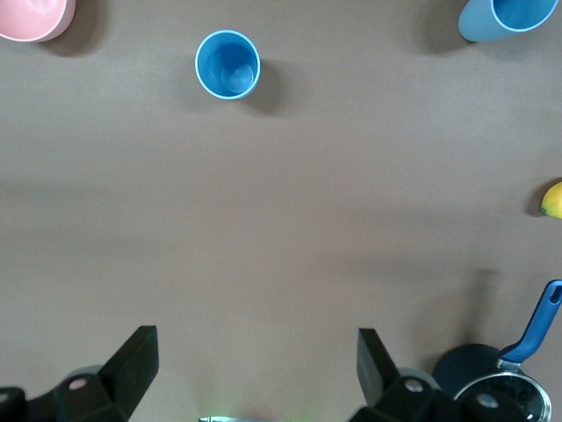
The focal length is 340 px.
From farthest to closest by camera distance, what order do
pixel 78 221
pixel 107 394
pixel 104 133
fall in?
pixel 78 221
pixel 104 133
pixel 107 394

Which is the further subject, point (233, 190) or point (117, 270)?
point (117, 270)

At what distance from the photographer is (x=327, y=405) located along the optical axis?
667mm

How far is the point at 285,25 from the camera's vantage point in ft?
1.62

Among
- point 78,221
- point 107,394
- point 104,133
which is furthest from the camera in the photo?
point 78,221

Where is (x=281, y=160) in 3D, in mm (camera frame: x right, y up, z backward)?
(-3, 83, -544)

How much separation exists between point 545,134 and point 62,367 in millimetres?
946

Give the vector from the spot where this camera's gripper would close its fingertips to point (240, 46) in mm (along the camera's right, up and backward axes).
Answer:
(-45, 275, -275)

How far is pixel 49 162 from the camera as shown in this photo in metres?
0.55

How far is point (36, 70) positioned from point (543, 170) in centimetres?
81.2

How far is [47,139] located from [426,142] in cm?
60.3

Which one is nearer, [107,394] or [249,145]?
[107,394]

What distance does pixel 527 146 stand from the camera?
0.54 m

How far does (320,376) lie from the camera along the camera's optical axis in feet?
2.13

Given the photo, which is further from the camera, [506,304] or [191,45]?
[506,304]

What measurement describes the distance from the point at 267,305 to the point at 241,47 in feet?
1.37

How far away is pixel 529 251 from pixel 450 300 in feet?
0.51

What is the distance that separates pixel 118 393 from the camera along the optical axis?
4.51 inches

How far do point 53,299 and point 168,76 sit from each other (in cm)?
44.9

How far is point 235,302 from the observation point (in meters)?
0.61

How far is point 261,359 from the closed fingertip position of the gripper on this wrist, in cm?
52.4

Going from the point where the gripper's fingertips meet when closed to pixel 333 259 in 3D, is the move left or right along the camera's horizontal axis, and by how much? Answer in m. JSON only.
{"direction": "right", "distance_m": 0.097}

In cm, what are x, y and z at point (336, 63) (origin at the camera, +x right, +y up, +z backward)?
(8.0, 22.3, -50.7)

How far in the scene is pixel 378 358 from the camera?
0.12m

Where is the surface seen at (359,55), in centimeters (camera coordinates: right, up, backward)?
(11.4, 23.3, -50.4)

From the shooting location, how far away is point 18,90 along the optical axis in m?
0.52

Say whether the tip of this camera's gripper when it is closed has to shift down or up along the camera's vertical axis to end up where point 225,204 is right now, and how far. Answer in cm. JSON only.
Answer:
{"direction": "up", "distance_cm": 7.3}
